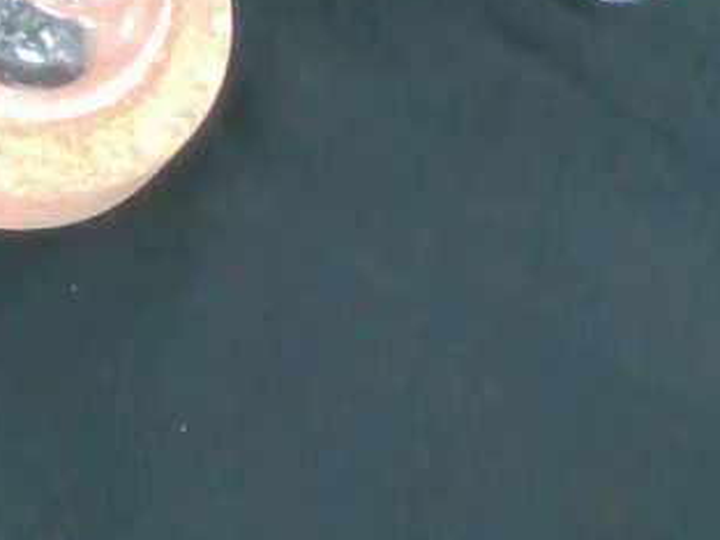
Of the small round-bottom flask @ x=19, y=21 and the point at x=626, y=335, which is a longer way from the camera?
=> point at x=626, y=335
Can you measure the small round-bottom flask @ x=19, y=21 to the point at x=102, y=319 (cm)? Just the number.
=> 6.3
Ranking the point at x=492, y=72 and the point at x=102, y=319 by distance from the camera, which comes out farther?
=> point at x=492, y=72
Estimate the camera's range to the point at x=137, y=520. (Unit: cm) Just the number.
=> 28.5
Is the point at x=250, y=328 in excess of 40 centimeters from the lens? Write 1 for yes and 0 for no.
=> 0
I need to know if the point at x=566, y=213 is closer than 20 centimeters to the camera. Write 1 for yes and 0 for no.
=> 0
Give me the depth of the point at x=405, y=428. (Unit: cm) Just the number.
=> 31.2
